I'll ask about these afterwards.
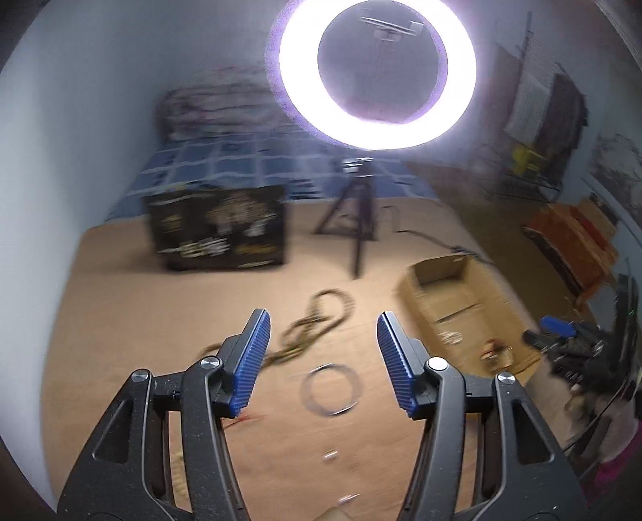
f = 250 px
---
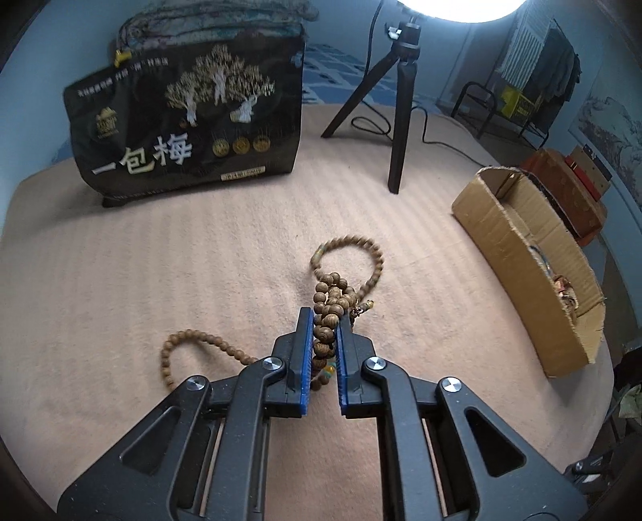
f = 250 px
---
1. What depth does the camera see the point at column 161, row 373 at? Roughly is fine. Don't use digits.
Thirteen centimetres
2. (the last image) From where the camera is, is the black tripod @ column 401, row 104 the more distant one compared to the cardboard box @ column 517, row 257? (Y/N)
Y
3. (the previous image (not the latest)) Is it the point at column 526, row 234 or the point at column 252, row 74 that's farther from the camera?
The point at column 526, row 234
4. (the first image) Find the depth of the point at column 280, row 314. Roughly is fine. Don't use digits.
Thirty-six centimetres
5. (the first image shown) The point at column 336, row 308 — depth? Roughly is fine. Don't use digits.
Thirty-eight centimetres
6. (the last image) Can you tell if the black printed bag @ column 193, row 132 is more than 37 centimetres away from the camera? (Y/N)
N
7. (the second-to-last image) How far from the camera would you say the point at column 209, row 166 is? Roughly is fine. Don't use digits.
Sixty-nine centimetres
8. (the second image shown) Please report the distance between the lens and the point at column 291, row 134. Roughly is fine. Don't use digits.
Twenty-two centimetres
